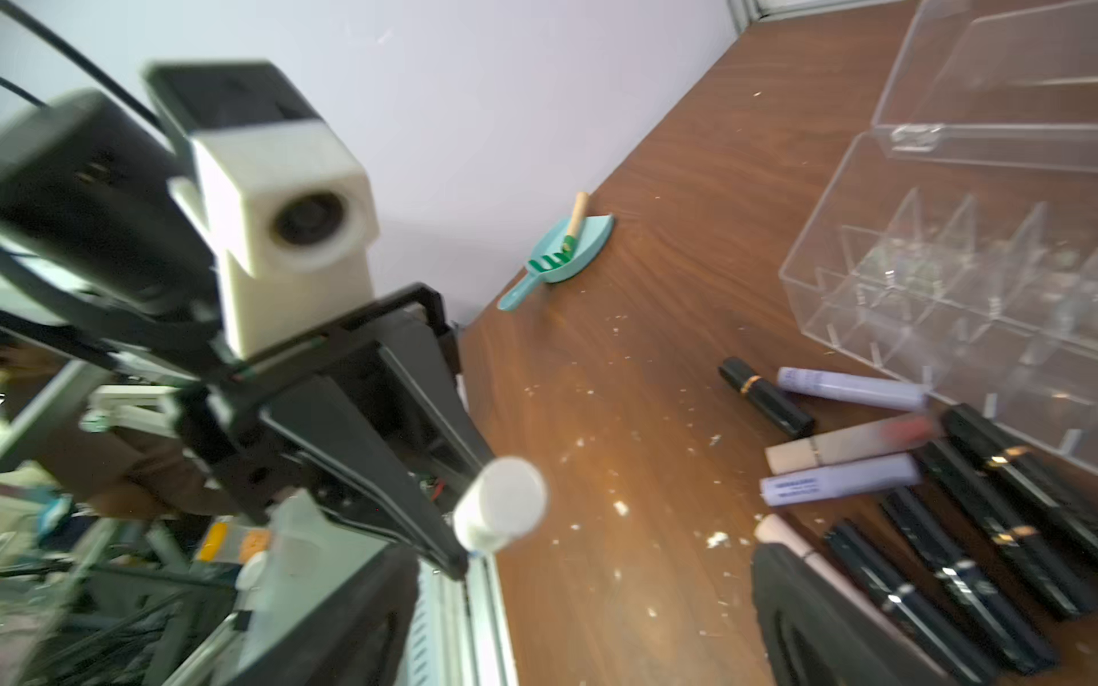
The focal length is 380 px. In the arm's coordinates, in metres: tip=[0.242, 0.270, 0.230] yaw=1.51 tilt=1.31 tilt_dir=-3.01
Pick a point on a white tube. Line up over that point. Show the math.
White tube: at (825, 384)
Spot straight below the gripper: (792, 671)
Error right in the image ≈ 0.083 m
Error up in the image ≈ 0.141 m
Image right, in the arm's axes = (cos(yaw), sin(yaw)) = (cos(1.51), sin(1.51)) = (0.061, 0.998)
Image up, in the arm's axes = (-sin(yaw), cos(yaw)) = (-0.998, 0.061)
Move = error right × image right + error up × image up = 0.083 × (0.061, 0.998) + 0.141 × (-0.998, 0.061) = (-0.136, 0.091) m
Goal = tip + move = (0.242, 0.270) + (-0.136, 0.091) = (0.106, 0.361) m
Length of the move = √((-0.136)² + 0.091²) = 0.164 m
Lined up to begin with (within 0.02 m)? 0.164 ≥ 0.02, so no
